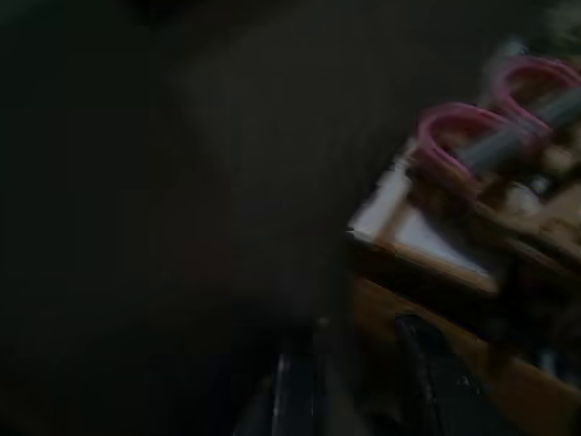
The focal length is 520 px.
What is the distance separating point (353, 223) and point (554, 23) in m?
0.611

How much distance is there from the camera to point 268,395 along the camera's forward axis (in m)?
0.078

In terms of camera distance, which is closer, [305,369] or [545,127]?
[305,369]

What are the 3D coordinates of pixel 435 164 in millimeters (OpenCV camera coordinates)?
(182, -66, 643)

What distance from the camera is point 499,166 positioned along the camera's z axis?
63.3 centimetres

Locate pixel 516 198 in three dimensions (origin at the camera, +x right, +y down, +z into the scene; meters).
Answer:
(0.290, -0.025, 0.651)

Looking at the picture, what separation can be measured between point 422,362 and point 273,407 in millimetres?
26

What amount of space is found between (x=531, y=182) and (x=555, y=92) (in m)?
0.141

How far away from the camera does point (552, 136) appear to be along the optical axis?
25.87 inches

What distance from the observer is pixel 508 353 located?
2.010 feet

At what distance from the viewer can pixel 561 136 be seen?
0.672 metres

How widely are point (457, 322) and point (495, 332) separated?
70mm

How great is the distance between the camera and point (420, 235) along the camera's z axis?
0.713 metres

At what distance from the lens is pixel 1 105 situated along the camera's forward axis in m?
0.087

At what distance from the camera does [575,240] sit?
22.68 inches

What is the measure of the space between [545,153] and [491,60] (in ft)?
1.346

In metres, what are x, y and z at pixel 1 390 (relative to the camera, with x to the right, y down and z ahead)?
(-0.053, 0.032, 0.094)

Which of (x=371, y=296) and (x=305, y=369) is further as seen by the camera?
(x=371, y=296)

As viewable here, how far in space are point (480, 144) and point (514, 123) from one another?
6.2 cm

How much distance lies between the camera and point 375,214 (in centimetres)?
74.6
